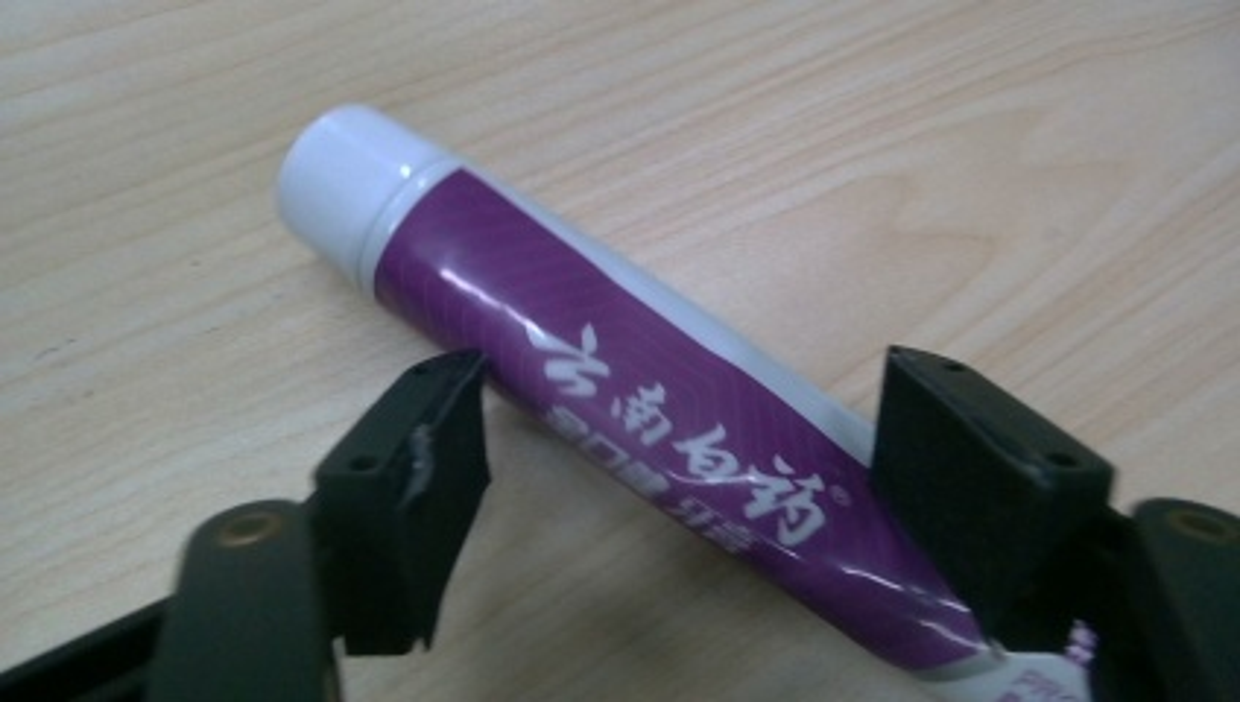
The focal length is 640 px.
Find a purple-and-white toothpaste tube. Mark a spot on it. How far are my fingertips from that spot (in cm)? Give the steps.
Where the fingertips would meet: pixel (674, 393), depth: about 11.4 cm
Purple-and-white toothpaste tube: pixel (712, 431), depth: about 9.8 cm
Forward = object depth - fingertip depth = 9.8 - 11.4 = -1.6 cm
Right of the fingertips: about 0.5 cm
Down from the fingertips: about 0.5 cm
Straight-line distance = sqrt(forward^2 + right^2 + down^2) = sqrt((-1.6)^2 + 0.5^2 + 0.5^2) = 1.7 cm
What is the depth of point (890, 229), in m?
0.14
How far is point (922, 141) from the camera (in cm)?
14.4
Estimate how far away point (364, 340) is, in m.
0.12
